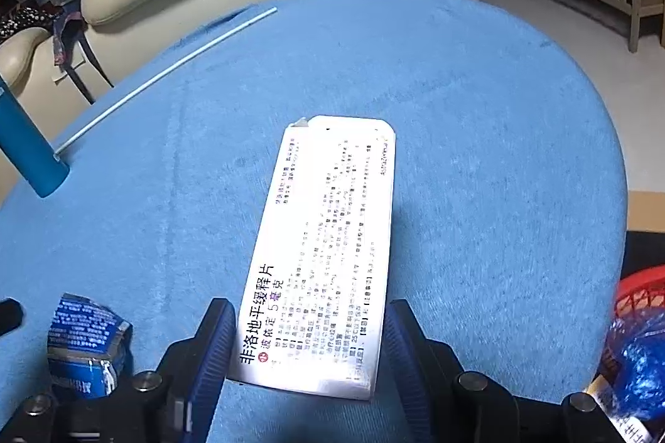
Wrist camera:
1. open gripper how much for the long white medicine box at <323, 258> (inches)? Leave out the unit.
1.7
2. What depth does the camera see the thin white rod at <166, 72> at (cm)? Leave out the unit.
64.7
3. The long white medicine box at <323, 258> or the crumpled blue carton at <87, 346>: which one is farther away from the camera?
crumpled blue carton
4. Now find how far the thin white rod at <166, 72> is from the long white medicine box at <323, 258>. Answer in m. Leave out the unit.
0.640
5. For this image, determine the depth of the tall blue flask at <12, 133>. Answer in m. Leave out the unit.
0.418
